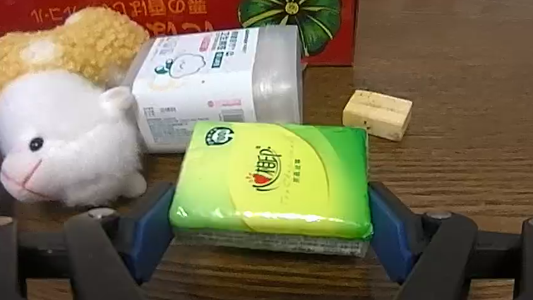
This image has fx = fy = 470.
The side of the image the yellow-and-white plush toy must move toward to reach the green tissue pack is the right.
Considering only the image's vertical axis, the way the yellow-and-white plush toy lies from the green tissue pack is up.
